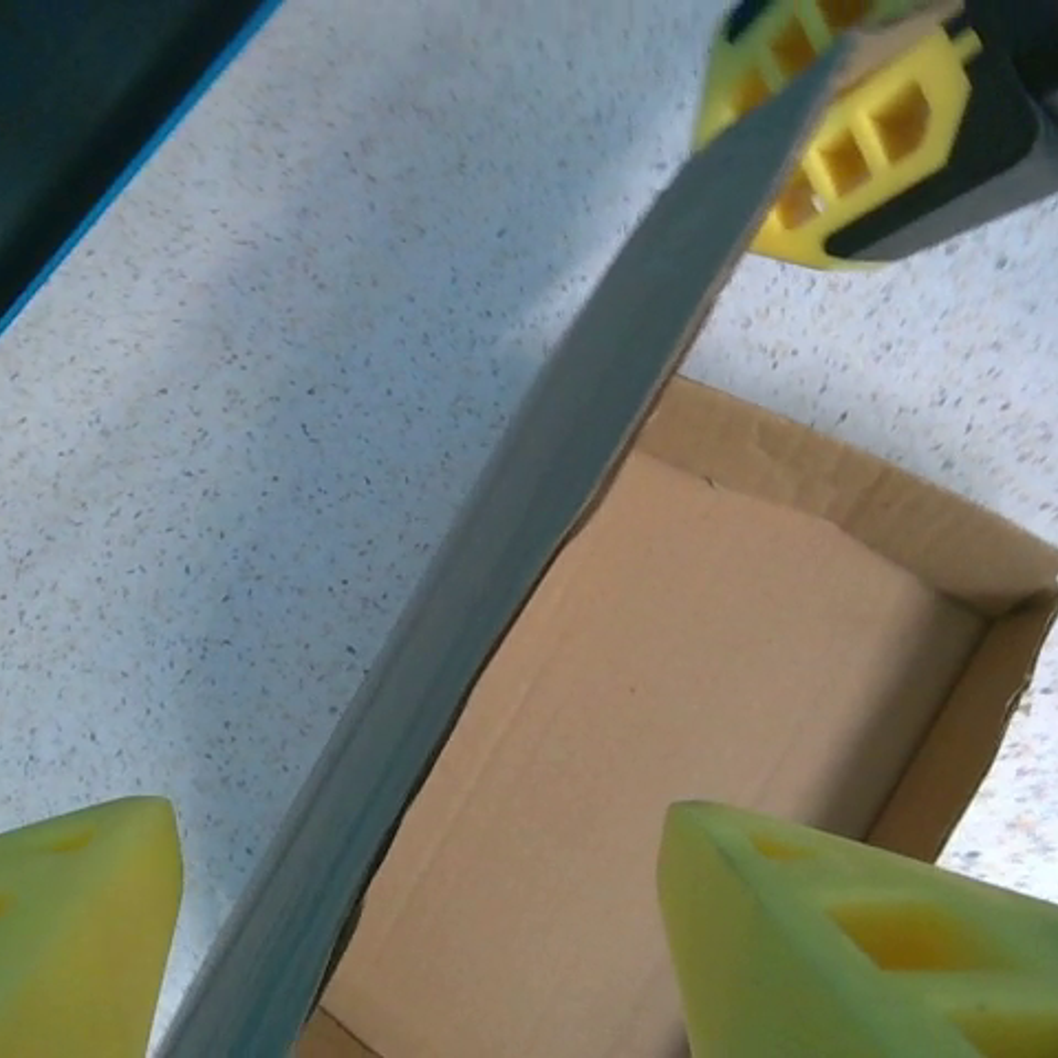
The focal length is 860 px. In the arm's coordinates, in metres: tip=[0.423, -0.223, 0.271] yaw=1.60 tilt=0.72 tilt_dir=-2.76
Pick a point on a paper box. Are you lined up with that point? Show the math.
Paper box: at (671, 730)
Where the gripper would land, going straight down: (616, 740)
Gap right in the picture: about 0.021 m
Gap up in the picture: about 0.004 m
Picture right, in the arm's axes = (cos(yaw), sin(yaw)) = (cos(1.60), sin(1.60)) = (-0.029, 1.000)
Picture up, in the arm's axes = (-sin(yaw), cos(yaw)) = (-1.000, -0.029)
Move = gap right * picture right + gap up * picture up = 0.021 * (-0.029, 1.000) + 0.004 * (-1.000, -0.029) = (-0.005, 0.021) m
New position = tip + move = (0.423, -0.223) + (-0.005, 0.021) = (0.418, -0.202) m
Length of the move = sqrt((-0.005)^2 + 0.021^2) = 0.022 m
Lined up (within 0.02 m)? 0.022 >= 0.02, so no
